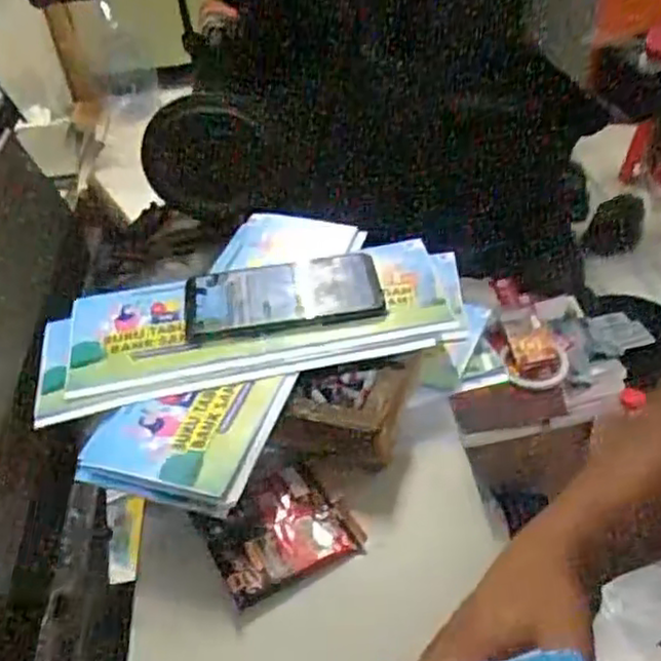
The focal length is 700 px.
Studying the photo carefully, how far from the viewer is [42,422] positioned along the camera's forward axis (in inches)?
20.93

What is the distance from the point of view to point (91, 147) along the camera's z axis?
1401 mm

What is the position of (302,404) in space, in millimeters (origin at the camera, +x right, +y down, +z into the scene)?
(-21, 55, 519)

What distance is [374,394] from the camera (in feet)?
1.732

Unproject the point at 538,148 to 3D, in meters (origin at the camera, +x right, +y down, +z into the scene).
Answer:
(0.315, -0.276, 1.066)

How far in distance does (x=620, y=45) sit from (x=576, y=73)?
0.117m

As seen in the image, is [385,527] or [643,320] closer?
[385,527]

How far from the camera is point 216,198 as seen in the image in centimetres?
122.6

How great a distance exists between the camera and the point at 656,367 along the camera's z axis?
1.228 metres

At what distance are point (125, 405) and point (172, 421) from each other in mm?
45

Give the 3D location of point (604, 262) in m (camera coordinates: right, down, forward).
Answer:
(0.677, -0.169, 1.738)

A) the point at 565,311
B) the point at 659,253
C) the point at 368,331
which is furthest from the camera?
the point at 659,253

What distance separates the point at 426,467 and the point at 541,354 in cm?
54.7

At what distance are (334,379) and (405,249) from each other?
0.500ft

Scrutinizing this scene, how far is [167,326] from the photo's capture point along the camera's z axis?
58.3 centimetres

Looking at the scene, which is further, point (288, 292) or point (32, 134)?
point (32, 134)

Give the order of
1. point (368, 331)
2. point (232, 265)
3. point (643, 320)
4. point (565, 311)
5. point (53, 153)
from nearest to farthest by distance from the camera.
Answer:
point (368, 331)
point (232, 265)
point (565, 311)
point (643, 320)
point (53, 153)

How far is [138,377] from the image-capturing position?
54.6cm

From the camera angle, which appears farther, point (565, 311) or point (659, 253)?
point (659, 253)

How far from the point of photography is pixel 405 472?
52.7 centimetres

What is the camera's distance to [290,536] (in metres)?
0.492

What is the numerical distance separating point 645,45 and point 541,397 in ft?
1.603

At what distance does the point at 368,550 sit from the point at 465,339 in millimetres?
213
